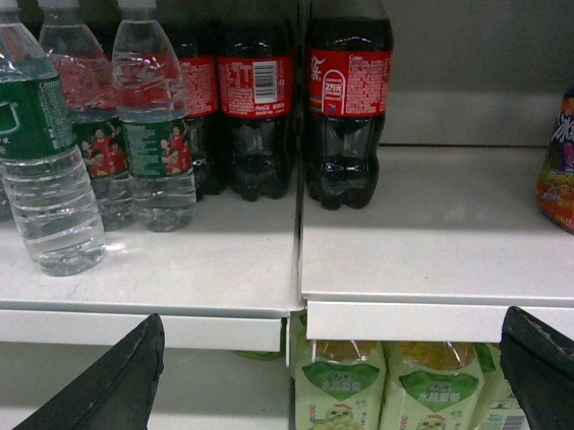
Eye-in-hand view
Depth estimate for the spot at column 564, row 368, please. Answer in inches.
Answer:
~3.0 in.
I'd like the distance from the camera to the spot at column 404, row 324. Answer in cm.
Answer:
~31.7 cm.
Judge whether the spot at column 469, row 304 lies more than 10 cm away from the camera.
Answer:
Yes.
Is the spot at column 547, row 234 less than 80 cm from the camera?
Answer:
Yes.
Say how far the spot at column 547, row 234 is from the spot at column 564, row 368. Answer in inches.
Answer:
~15.1 in.
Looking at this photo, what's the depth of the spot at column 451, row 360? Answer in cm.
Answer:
~38.4 cm.
